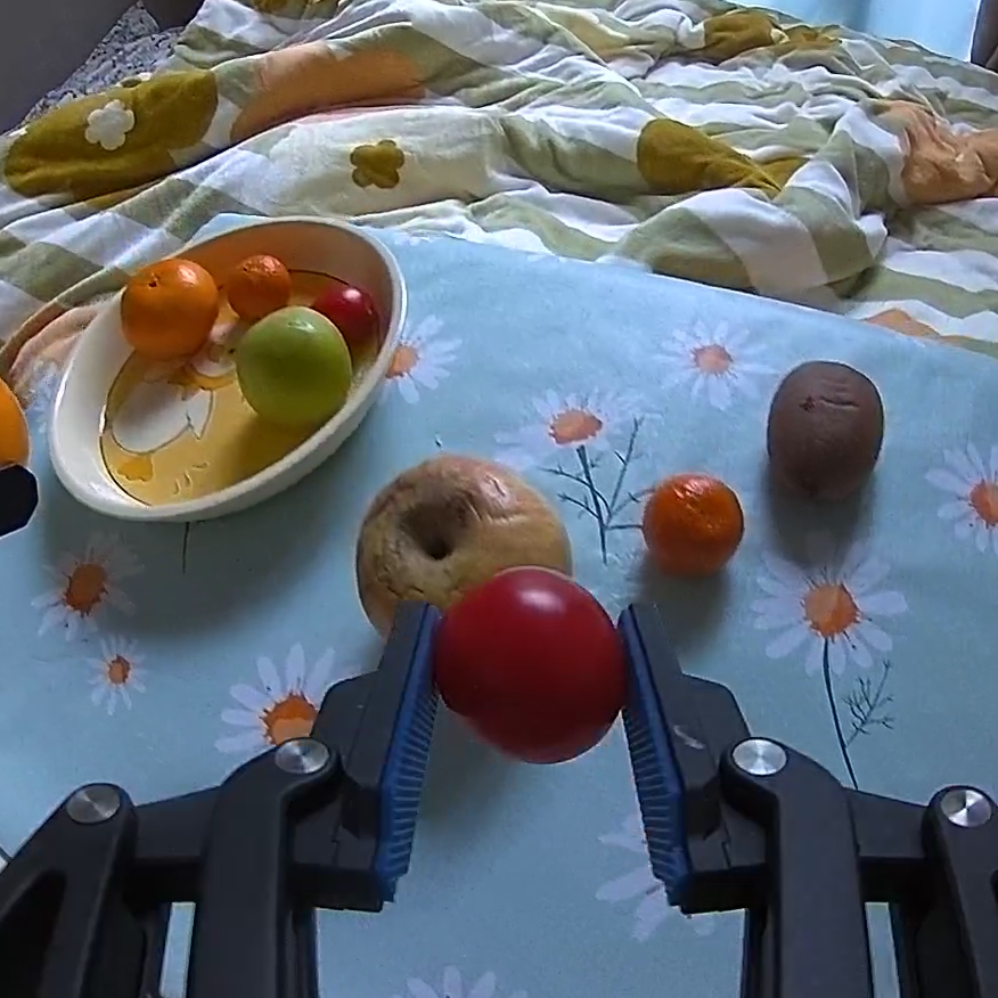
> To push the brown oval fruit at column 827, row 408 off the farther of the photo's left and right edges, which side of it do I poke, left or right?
Right.
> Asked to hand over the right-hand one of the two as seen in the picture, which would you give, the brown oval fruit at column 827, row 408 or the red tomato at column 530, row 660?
The brown oval fruit.
